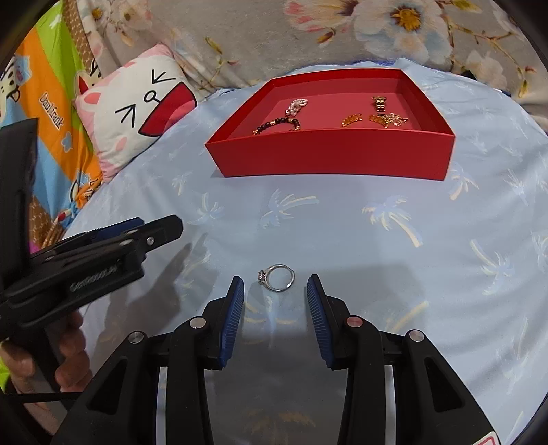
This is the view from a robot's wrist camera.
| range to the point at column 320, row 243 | 150 mm. |
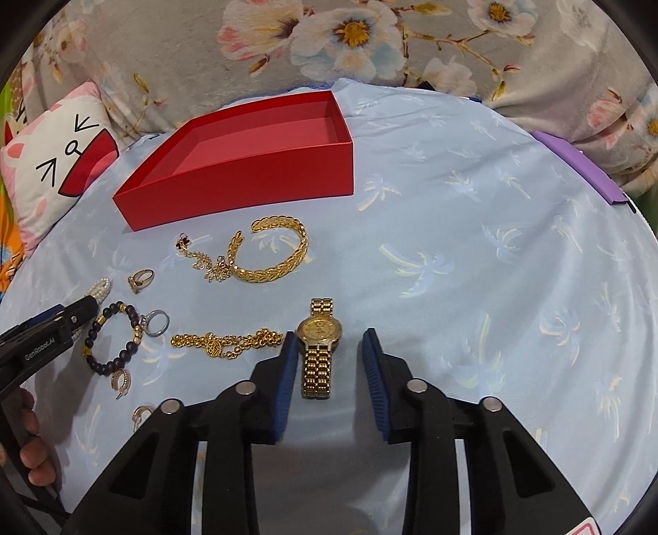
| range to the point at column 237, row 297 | 151 mm. |
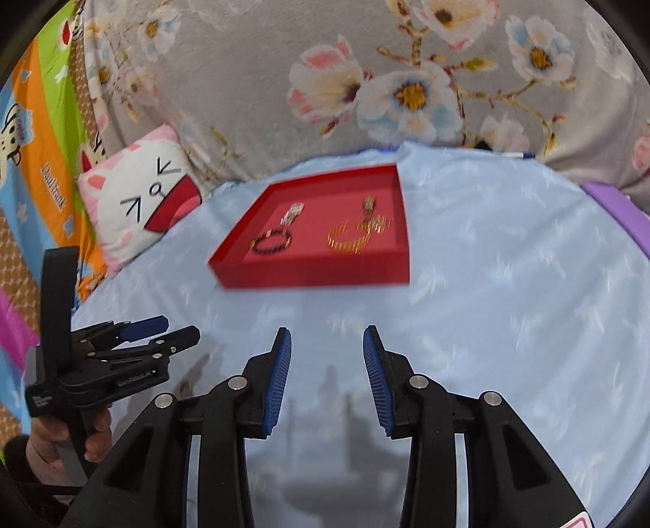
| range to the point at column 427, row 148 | 443 mm. |
